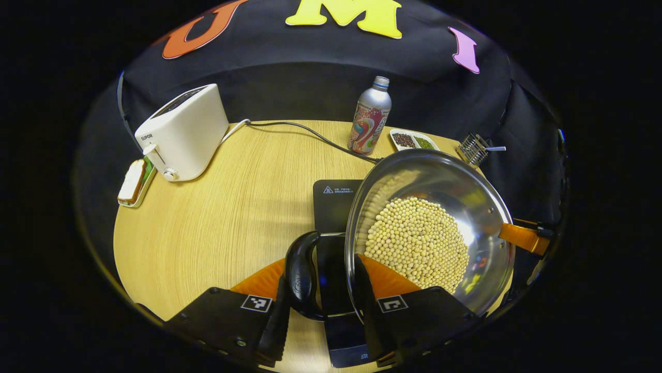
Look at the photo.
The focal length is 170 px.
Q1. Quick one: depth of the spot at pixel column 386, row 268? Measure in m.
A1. ~0.109 m

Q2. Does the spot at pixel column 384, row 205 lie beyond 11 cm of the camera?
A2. yes

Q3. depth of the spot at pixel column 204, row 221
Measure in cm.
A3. ~20.7 cm

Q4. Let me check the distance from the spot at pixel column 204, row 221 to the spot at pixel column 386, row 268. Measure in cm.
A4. ~26.5 cm

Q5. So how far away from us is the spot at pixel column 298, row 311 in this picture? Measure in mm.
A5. ~84 mm

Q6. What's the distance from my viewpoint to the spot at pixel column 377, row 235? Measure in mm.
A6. ~175 mm

